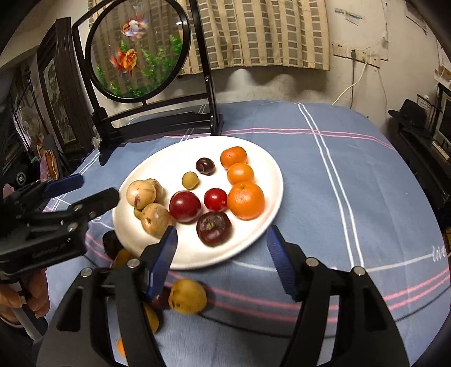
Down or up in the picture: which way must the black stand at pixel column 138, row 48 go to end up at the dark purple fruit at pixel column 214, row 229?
Down.
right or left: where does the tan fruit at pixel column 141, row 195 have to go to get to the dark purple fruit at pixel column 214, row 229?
Right.
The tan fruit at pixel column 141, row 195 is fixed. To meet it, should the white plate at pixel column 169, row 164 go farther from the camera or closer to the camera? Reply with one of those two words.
Closer.
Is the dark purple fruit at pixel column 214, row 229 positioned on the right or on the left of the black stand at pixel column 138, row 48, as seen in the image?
Right.
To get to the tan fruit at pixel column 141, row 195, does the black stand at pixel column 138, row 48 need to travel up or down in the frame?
Down.
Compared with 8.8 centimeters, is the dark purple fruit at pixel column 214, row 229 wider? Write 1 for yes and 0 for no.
0
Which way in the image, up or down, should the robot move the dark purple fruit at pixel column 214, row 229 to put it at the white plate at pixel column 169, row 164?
Up.
